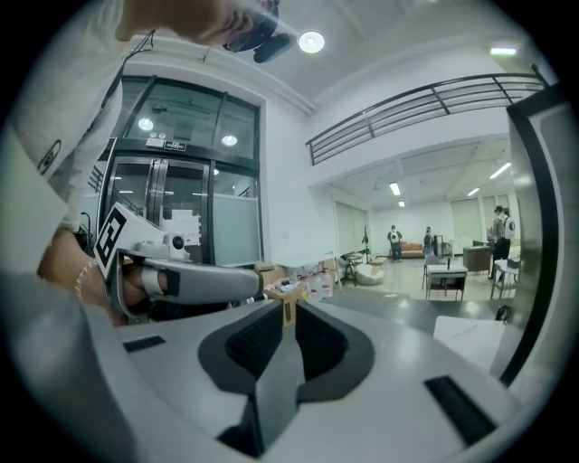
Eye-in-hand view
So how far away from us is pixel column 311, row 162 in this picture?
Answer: Its depth is about 133.6 inches.
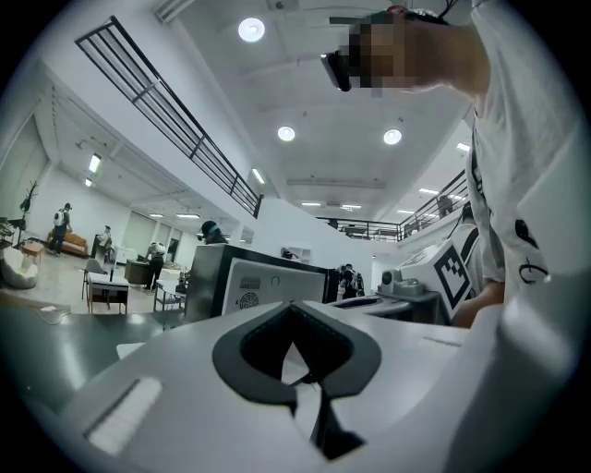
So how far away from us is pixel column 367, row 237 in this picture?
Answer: Its depth is about 227.1 inches.
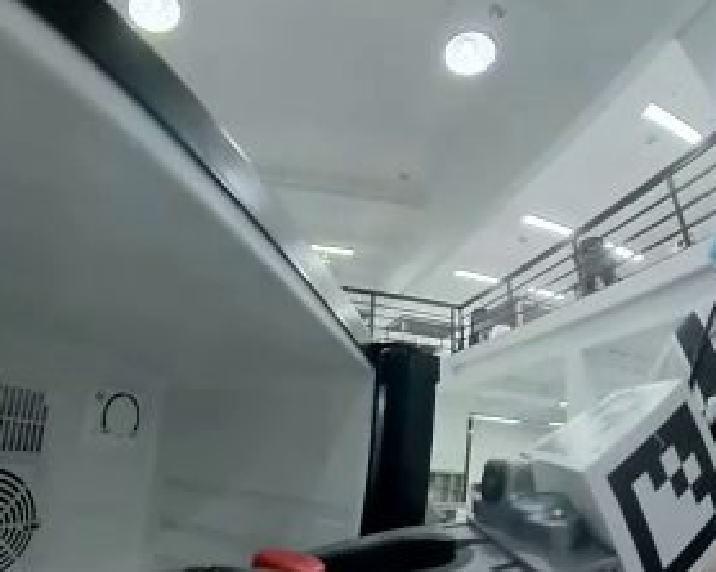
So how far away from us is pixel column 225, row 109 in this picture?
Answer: Its depth is about 211.1 inches.
